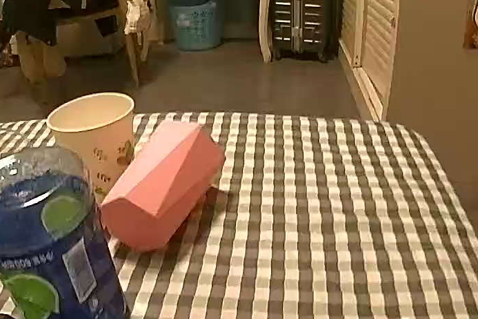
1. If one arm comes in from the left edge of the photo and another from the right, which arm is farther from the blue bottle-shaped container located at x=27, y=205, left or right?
Right.
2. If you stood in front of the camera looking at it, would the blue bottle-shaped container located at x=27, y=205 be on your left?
No.
